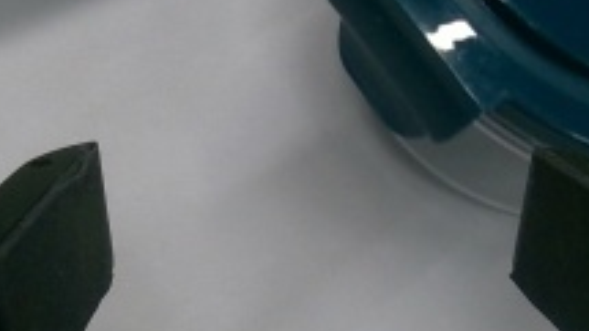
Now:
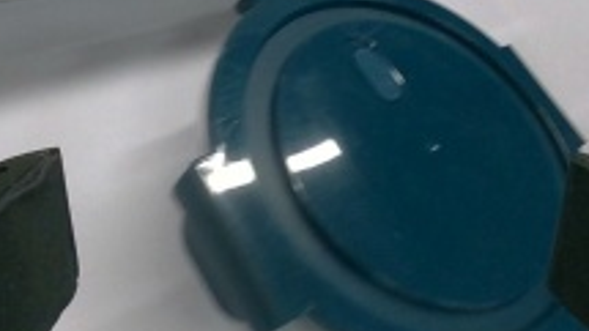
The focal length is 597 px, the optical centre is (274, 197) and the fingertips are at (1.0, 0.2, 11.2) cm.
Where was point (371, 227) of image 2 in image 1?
[573, 7]
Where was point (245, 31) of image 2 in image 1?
out of view
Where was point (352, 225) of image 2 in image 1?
[549, 7]
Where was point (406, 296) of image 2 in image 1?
out of view
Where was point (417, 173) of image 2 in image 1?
out of view
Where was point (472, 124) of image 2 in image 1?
out of view
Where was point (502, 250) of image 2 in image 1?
out of view
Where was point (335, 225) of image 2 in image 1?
[528, 9]
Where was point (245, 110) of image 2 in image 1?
out of view
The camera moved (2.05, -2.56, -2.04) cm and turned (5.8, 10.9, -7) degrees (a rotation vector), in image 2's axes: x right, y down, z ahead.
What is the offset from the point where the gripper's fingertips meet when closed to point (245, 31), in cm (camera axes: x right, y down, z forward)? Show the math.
In image 1: out of view, so can't triangulate
Estimated depth ≈ 18.8 cm
Right of the camera = (x - centre x) × depth / focal length = (245 - 274) × 18.8 / 597 = -0.9 cm
Down from the camera = (y - centre y) × depth / focal length = (31 - 197) × 18.8 / 597 = -5.2 cm
Offset = (right, down, depth) - fingertips = (-0.9, -5.2, 18.8) - (1.0, 0.2, 11.2) = (-1.9, -5.4, 7.6) cm
Between the fingers? no
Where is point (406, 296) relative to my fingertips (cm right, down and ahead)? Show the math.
In image 1: out of view, so can't triangulate
Estimated depth ≈ 16.3 cm
Right of the camera = (x - centre x) × depth / focal length = (406 - 274) × 16.3 / 597 = 3.6 cm
Down from the camera = (y - centre y) × depth / focal length = (296 - 197) × 16.3 / 597 = 2.7 cm
Offset = (right, down, depth) - fingertips = (3.6, 2.7, 16.3) - (1.0, 0.2, 11.2) = (2.6, 2.5, 5.1) cm
Between the fingers? no
